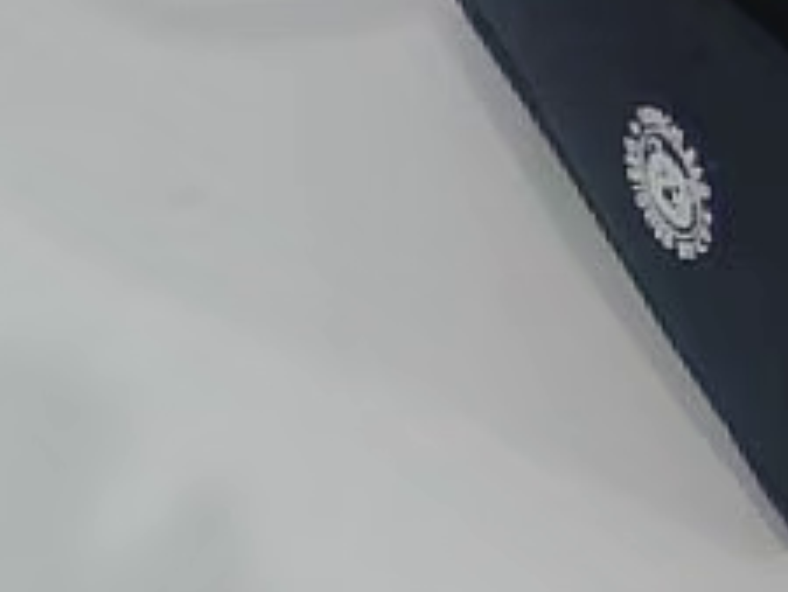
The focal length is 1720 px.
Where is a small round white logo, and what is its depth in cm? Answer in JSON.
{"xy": [670, 180], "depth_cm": 38.0}
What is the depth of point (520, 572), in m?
0.393
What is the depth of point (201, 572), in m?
0.398
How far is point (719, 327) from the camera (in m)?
0.390
